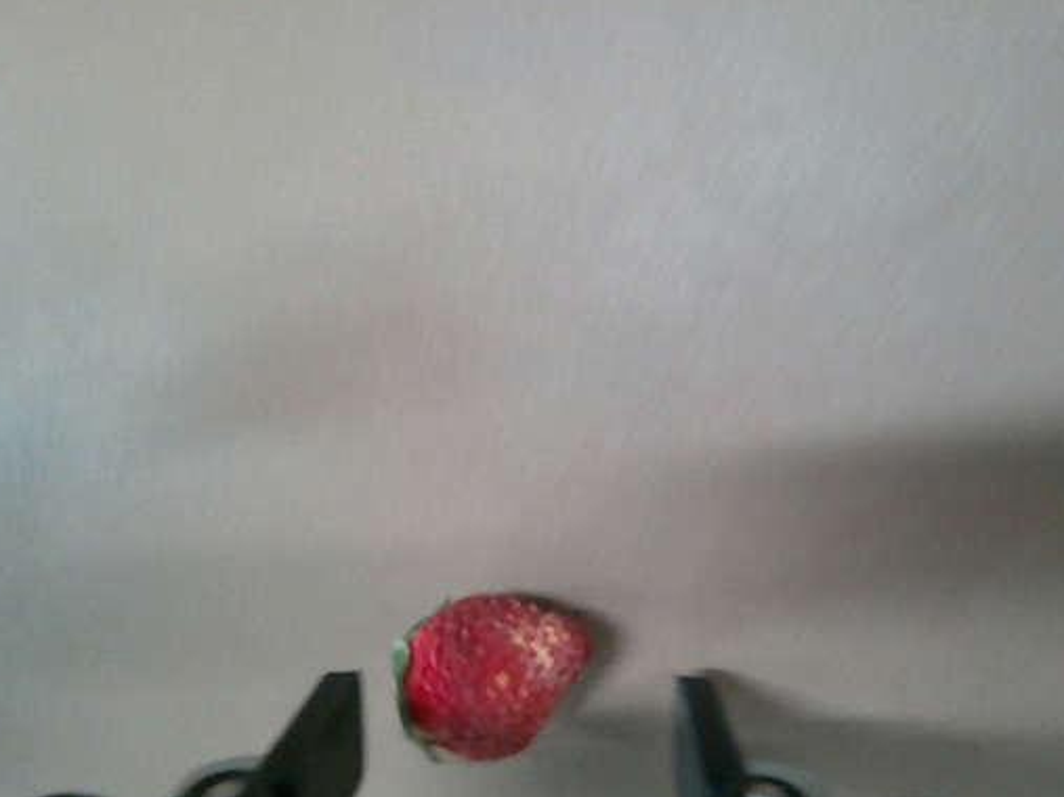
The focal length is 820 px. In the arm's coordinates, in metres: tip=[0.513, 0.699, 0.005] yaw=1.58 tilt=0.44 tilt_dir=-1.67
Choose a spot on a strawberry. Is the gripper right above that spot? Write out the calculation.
Strawberry: at (490, 665)
Where the gripper would land: (522, 713)
Offset right in the image ≈ -0.002 m
Offset up in the image ≈ 0.013 m
Image right, in the arm's axes = (cos(yaw), sin(yaw)) = (cos(1.58), sin(1.58)) = (-0.009, 1.000)
Image up, in the arm's axes = (-sin(yaw), cos(yaw)) = (-1.000, -0.009)
Move = offset right × image right + offset up × image up = -0.002 × (-0.009, 1.000) + 0.013 × (-1.000, -0.009) = (-0.013, -0.002) m
Goal = tip + move = (0.513, 0.699) + (-0.013, -0.002) = (0.500, 0.697) m
Distance to move = √((-0.013)² + (-0.002)²) = 0.013 m
Lined up (within 0.02 m)? 0.013 < 0.02, so yes
